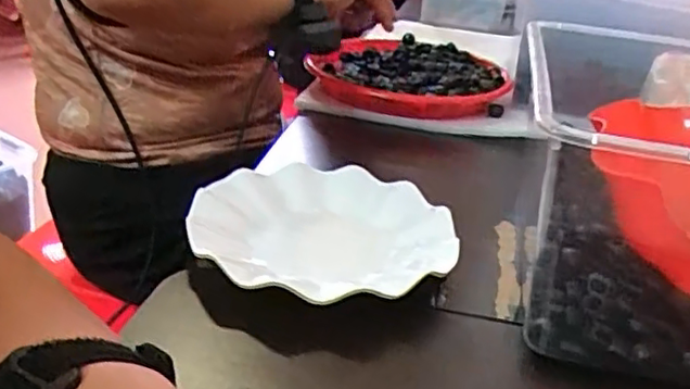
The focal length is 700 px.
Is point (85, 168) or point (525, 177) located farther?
point (85, 168)

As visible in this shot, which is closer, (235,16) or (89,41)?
(235,16)

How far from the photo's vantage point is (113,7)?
57.1cm

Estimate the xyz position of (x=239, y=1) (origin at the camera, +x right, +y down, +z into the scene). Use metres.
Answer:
(-0.096, -0.175, 0.641)

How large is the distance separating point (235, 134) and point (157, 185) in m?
0.11

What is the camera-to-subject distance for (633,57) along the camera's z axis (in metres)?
0.70

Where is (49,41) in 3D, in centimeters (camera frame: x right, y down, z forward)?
(-32.7, -16.8, 77.9)

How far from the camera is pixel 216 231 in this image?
1.591ft

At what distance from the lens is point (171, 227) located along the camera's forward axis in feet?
2.70

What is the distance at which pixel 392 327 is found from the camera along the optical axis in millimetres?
415

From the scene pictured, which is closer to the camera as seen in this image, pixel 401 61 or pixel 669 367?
pixel 669 367

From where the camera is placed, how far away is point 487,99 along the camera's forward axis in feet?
2.47

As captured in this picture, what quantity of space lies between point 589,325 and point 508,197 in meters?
0.28

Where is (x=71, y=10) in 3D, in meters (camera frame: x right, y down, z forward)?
(-0.296, -0.198, 0.762)

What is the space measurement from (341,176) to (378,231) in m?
0.07

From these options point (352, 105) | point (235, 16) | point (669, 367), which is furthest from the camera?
point (352, 105)

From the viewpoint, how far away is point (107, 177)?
0.82 meters

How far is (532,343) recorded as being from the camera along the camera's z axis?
414mm

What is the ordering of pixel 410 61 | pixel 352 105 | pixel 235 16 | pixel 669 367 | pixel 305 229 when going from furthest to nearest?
1. pixel 410 61
2. pixel 352 105
3. pixel 235 16
4. pixel 305 229
5. pixel 669 367

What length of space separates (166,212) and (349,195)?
333 mm

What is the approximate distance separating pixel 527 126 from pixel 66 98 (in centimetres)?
50.9

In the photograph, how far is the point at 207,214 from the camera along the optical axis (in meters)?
0.50

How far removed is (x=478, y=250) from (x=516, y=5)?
0.89 m
